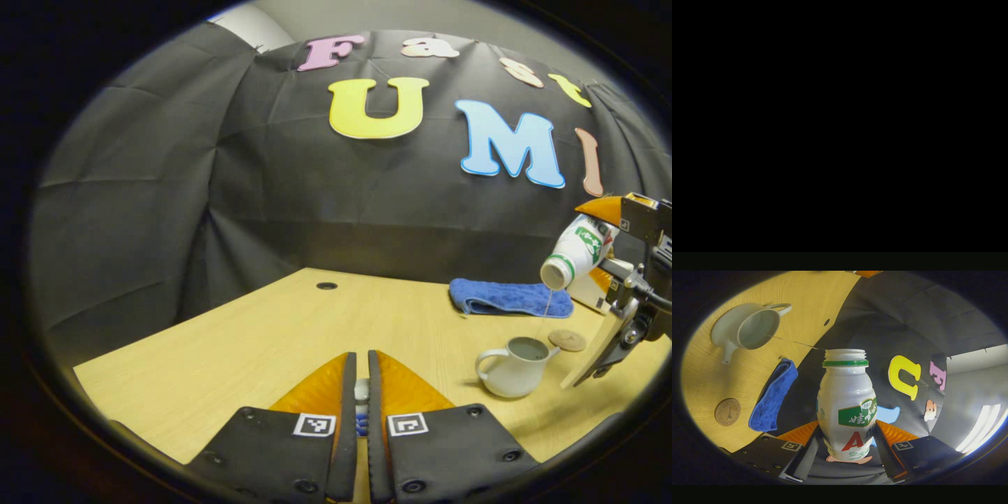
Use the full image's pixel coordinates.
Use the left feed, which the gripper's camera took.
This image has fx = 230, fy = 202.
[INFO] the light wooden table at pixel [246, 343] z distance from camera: 31.3 cm.
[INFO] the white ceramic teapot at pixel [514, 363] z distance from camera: 16.0 cm.
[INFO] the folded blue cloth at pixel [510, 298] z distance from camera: 42.6 cm.
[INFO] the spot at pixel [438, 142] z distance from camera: 58.7 cm.
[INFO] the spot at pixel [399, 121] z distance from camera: 60.5 cm.
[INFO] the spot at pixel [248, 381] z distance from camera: 22.2 cm.
